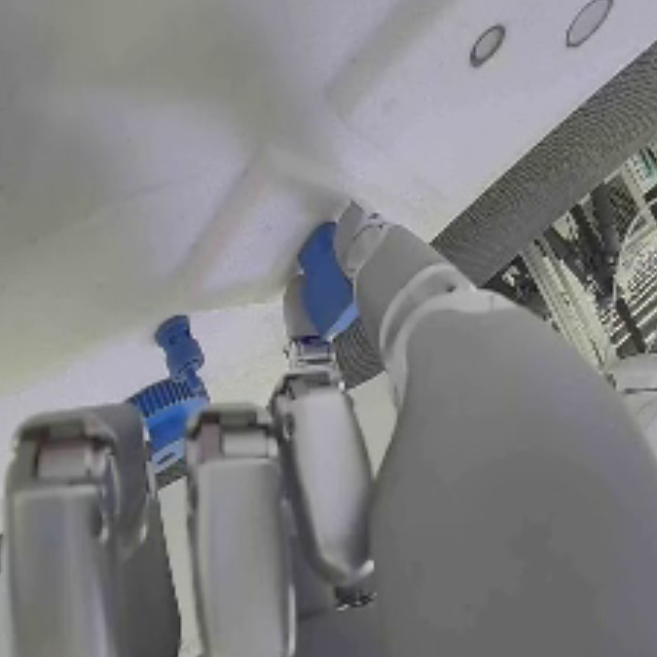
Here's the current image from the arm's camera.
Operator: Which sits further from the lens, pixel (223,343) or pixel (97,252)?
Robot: pixel (223,343)
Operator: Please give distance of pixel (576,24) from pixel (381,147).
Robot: 8.0 cm
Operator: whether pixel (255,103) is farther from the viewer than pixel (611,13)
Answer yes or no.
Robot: no
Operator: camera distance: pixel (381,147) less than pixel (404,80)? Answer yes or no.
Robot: no
